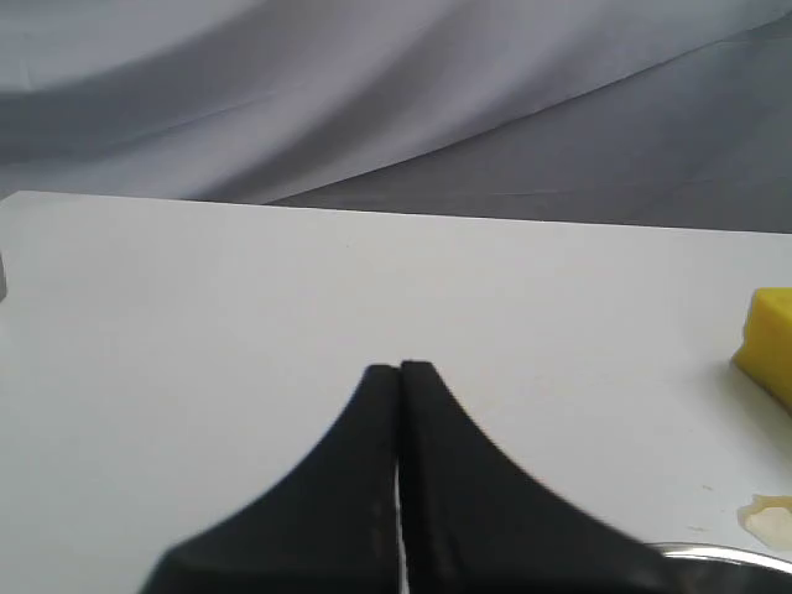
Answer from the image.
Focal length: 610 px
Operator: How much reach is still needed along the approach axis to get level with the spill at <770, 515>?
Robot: 166 mm
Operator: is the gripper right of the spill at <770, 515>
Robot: No
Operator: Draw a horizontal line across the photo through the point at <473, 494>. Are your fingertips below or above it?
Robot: Above
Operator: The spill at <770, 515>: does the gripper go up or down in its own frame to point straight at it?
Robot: Down
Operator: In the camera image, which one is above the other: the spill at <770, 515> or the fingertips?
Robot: The fingertips
